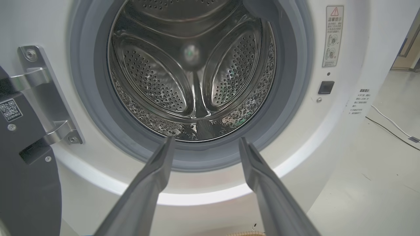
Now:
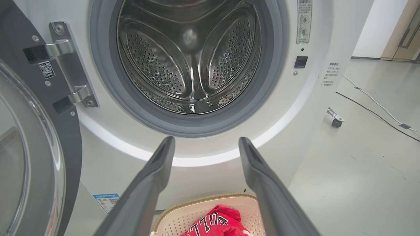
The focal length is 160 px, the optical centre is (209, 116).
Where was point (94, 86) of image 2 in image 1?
[78, 119]
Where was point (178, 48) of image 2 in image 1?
[178, 64]
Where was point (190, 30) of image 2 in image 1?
[192, 46]
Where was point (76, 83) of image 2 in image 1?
[55, 118]
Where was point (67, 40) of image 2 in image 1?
[40, 68]
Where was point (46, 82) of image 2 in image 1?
[9, 126]
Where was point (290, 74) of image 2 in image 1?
[313, 101]
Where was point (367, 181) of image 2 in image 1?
[384, 205]
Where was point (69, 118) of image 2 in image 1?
[43, 165]
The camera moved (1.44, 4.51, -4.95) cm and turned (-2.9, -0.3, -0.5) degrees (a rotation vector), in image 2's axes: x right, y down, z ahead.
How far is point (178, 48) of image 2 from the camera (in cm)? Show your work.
In image 1: (178, 64)
Lens distortion: small
With the camera's turn undone = (178, 64) rotated by (2.9, 0.3, 0.5) degrees = (179, 55)
Parallax in y = 55 - 48 = 7 px, too small to triangulate
Depth by eye ≈ 58.6 cm
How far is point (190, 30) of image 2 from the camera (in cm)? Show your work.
In image 1: (192, 46)
Lens distortion: small
With the camera's turn undone = (192, 46) rotated by (2.9, 0.3, 0.5) degrees = (193, 36)
Parallax in y = 36 - 30 = 6 px, too small to triangulate
Depth by eye ≈ 55.4 cm
